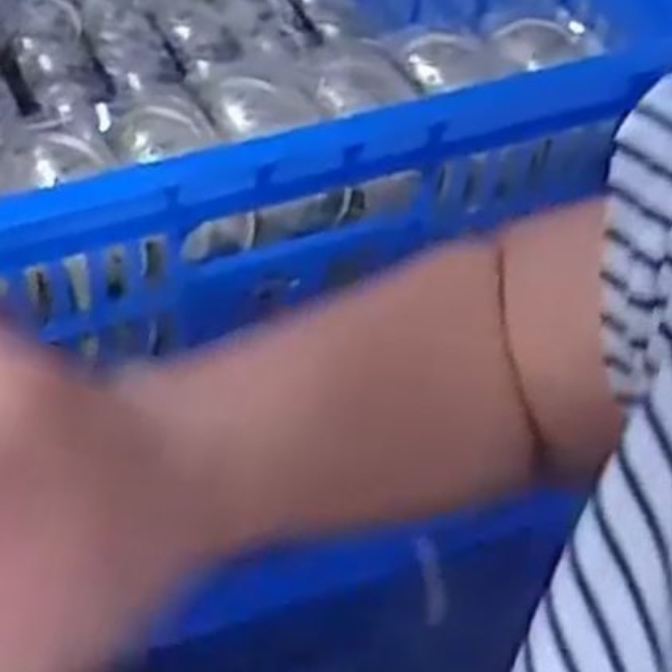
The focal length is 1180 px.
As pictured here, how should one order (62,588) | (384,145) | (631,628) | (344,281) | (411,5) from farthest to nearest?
(411,5), (344,281), (384,145), (631,628), (62,588)

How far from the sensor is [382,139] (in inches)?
22.10

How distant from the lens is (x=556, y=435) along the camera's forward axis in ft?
1.32

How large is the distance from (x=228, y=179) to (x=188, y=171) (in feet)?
0.07

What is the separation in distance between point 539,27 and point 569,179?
0.11m

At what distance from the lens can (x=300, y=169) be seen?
0.55 meters

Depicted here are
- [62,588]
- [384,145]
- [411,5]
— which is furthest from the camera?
[411,5]

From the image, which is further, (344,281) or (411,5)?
(411,5)

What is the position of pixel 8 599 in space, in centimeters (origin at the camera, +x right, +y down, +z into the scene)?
(-5.7, 4.6, 20.9)

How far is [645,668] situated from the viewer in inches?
10.61

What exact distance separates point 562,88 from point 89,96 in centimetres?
49.8

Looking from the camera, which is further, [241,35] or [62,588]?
[241,35]

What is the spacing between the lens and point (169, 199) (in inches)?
20.81

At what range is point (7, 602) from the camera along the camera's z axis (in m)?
0.21

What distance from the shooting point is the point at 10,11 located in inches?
40.10

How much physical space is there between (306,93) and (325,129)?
129 mm

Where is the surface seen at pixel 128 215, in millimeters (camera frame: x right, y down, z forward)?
(-94, -54, 527)

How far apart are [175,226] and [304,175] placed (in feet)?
0.22

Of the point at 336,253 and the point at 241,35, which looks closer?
the point at 336,253

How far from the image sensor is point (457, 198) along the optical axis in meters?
0.64

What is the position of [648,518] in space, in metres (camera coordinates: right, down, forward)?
(0.068, 0.039, 0.272)

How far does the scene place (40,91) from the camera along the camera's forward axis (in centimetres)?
97.4

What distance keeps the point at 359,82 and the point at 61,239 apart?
217 millimetres
